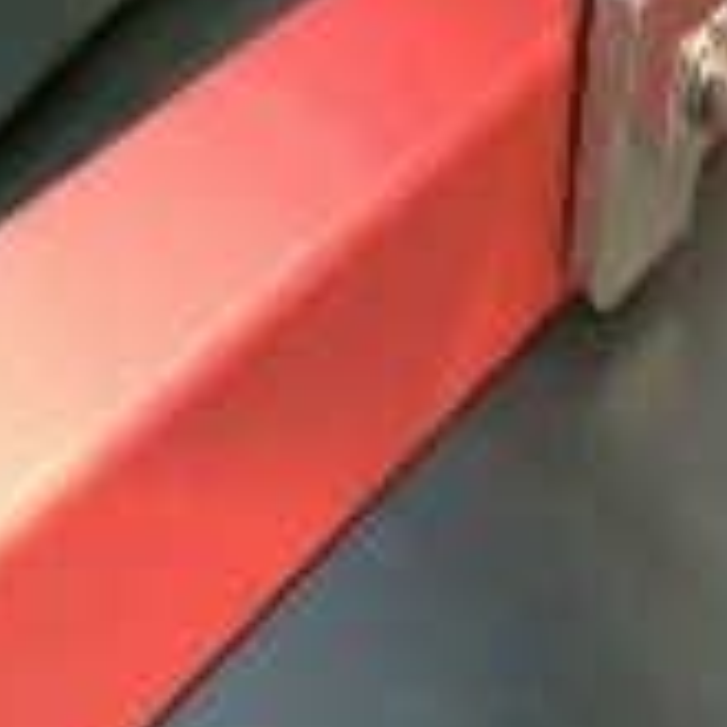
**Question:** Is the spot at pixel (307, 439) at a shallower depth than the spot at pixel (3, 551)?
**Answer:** no

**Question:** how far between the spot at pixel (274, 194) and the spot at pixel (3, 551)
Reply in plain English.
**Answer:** A string stretched from the spot at pixel (274, 194) to the spot at pixel (3, 551) would measure 1.5 inches.

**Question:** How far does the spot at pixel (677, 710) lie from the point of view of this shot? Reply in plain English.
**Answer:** The depth at the spot at pixel (677, 710) is 4.6 inches.

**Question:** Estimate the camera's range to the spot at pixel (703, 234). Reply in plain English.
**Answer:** From where the picture was taken, the spot at pixel (703, 234) is about 6.0 inches away.

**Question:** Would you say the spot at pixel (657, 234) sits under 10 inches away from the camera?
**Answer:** yes

